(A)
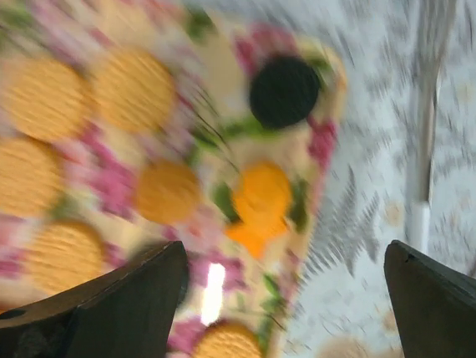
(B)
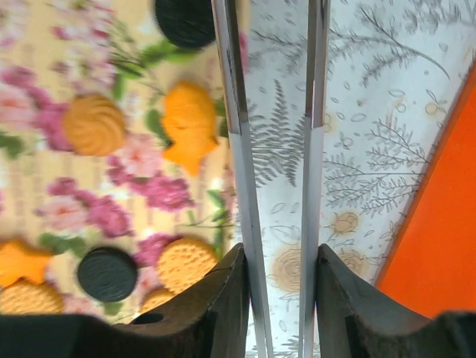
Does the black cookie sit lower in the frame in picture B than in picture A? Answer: yes
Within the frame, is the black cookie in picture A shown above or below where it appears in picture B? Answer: above
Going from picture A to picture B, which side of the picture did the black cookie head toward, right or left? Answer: left
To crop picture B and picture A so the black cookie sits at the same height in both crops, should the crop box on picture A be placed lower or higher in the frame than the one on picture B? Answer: higher
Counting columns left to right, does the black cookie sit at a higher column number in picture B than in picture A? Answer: no
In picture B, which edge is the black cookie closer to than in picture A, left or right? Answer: left
